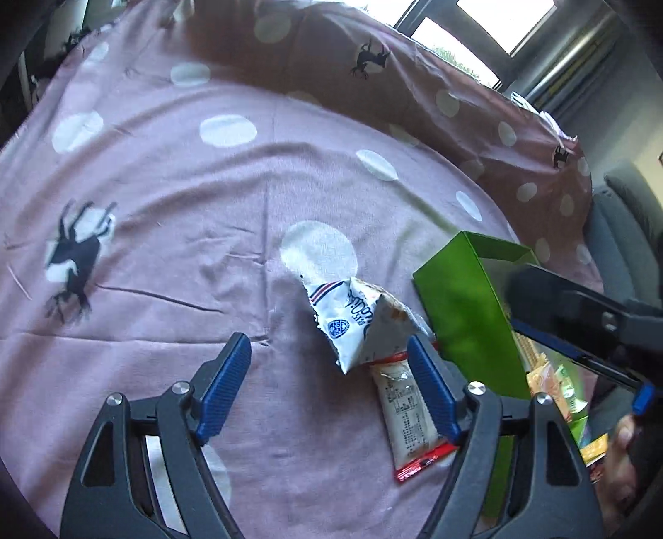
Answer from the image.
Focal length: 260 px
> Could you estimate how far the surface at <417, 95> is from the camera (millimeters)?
~401 millimeters
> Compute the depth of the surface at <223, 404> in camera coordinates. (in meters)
~0.078 meters
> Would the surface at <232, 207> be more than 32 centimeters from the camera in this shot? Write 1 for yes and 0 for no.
0
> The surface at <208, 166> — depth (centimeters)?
~19.6 centimeters
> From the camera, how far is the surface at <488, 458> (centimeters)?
~4.2 centimeters
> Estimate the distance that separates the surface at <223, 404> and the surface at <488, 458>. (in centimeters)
~8.7 centimeters
